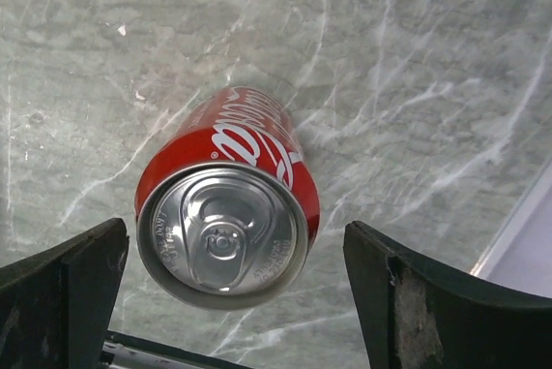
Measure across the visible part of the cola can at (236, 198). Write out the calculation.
True span ≈ 5.9 cm
Edge pixels: (137, 236), (309, 171)
Span in the image = sqrt((309 - 137)^2 + (236 - 171)^2) = 184 px
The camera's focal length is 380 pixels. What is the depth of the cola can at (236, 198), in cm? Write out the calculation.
Depth = focal length * true span / span in the image = 380 * 5.9 / 184 = 12.2 cm
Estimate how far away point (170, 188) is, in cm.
11.4
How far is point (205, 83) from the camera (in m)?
0.214
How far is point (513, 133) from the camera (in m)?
0.221
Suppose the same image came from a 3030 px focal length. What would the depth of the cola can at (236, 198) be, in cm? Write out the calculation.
Depth = focal length * true span / span in the image = 3030 * 5.9 / 184 = 97.2 cm
